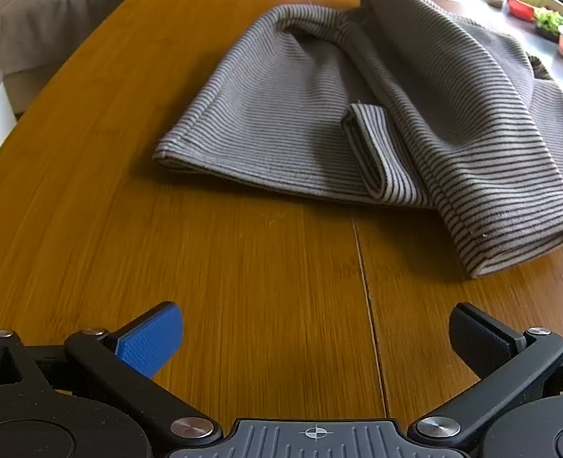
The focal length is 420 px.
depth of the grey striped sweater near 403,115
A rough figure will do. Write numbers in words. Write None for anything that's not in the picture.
two hundred fifty millimetres

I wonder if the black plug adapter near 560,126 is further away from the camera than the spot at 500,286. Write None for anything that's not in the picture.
None

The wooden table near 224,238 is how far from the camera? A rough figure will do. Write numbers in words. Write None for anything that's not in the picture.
two hundred twenty-one millimetres

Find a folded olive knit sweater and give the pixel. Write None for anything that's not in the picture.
None

